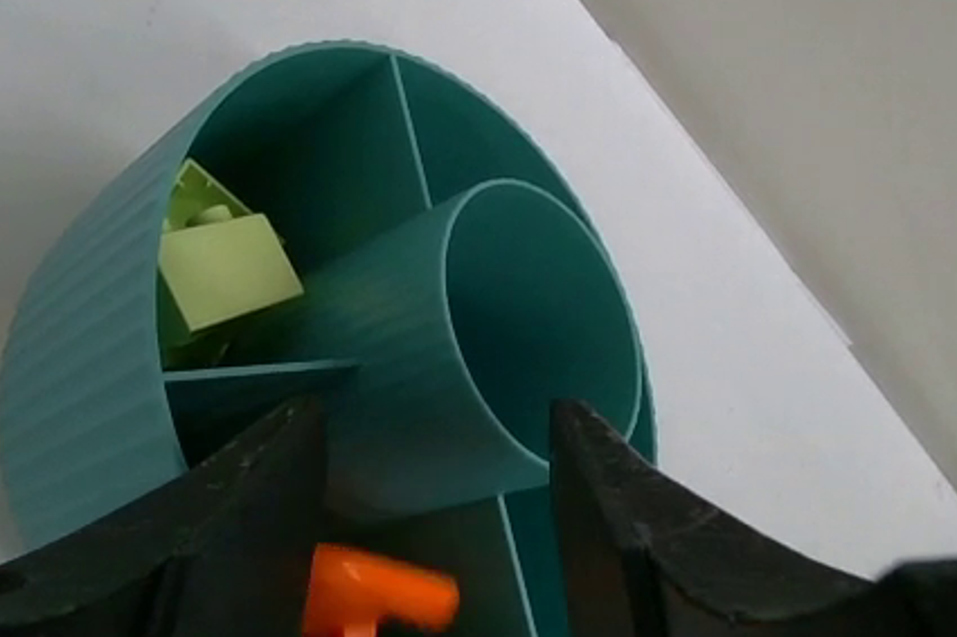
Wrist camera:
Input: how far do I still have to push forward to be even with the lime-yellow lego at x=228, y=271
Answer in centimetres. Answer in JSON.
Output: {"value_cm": 3.4}
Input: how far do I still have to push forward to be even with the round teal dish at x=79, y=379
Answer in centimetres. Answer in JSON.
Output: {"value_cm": 0.9}
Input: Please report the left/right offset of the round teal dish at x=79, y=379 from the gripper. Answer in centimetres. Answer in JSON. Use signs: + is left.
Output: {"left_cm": 6.3}
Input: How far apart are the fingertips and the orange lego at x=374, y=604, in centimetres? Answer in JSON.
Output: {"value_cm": 4.6}
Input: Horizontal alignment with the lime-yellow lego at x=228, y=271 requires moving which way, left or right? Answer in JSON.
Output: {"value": "left"}
